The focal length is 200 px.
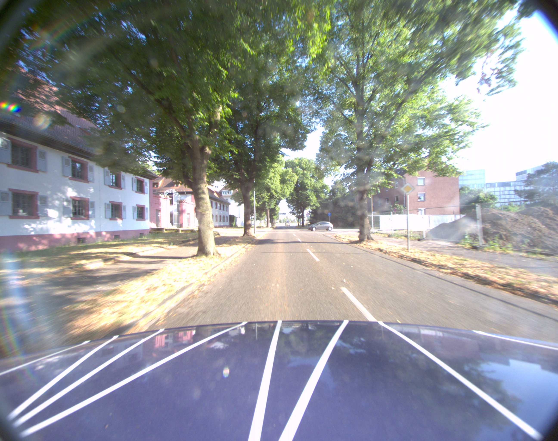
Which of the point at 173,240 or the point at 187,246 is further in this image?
the point at 173,240

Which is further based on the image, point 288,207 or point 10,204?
point 288,207

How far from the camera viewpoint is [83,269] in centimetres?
634

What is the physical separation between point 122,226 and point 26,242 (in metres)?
7.18

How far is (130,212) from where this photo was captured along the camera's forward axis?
781 inches

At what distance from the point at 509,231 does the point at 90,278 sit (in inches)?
879

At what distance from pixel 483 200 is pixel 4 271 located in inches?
2890

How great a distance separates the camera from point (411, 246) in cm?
1093

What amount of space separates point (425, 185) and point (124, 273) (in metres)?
42.3

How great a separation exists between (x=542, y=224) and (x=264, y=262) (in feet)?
63.7

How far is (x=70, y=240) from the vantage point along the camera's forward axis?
14164mm

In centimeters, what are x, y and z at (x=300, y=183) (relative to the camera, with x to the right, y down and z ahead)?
(558, -1084, 5393)

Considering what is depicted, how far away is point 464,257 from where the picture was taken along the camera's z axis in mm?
7558

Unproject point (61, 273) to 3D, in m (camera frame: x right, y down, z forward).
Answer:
(-6.45, 1.50, 5.78)

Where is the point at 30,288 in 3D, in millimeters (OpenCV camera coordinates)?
(-6137, 1623, 4809)

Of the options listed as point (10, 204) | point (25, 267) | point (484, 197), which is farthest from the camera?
point (484, 197)

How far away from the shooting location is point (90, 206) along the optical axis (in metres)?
15.7

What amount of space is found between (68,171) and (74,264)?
12.0 m

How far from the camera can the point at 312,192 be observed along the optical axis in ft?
148

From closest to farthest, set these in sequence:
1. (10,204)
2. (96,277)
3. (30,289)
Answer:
(30,289) → (96,277) → (10,204)

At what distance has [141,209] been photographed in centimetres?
2175

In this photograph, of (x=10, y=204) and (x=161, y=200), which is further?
(x=161, y=200)

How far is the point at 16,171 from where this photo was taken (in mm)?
11379
